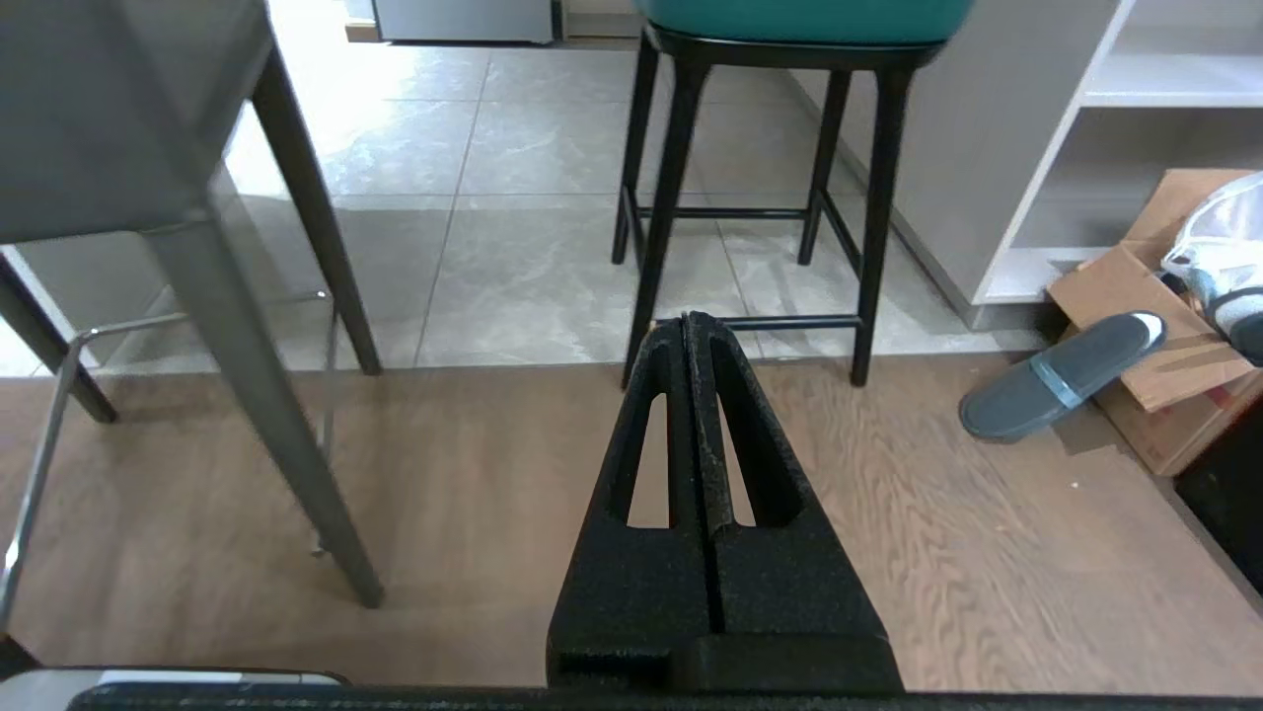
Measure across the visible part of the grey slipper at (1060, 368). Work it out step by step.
Physical span ≈ 9.7 cm
Opposite edges: (1050, 348), (1079, 404)
Apparent span = √((1079 − 1050)² + (404 − 348)²) = 63 px
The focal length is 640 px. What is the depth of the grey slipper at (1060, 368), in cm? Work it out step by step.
Depth = focal length × physical span / apparent span = 640 × 9.7 / 63 = 98.5 cm
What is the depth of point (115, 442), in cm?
95.9
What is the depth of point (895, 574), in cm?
85.0
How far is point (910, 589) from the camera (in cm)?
83.4
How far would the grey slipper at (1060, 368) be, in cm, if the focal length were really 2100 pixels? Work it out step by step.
Depth = focal length × physical span / apparent span = 2100 × 9.7 / 63 = 323.3 cm
